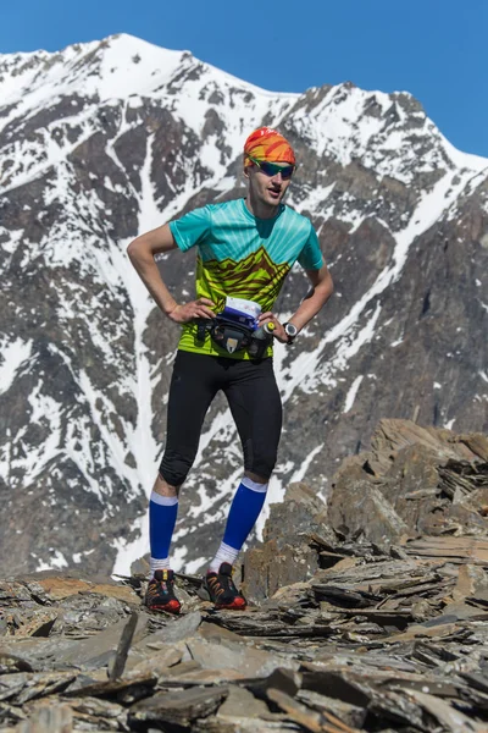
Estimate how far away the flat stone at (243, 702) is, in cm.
439.5
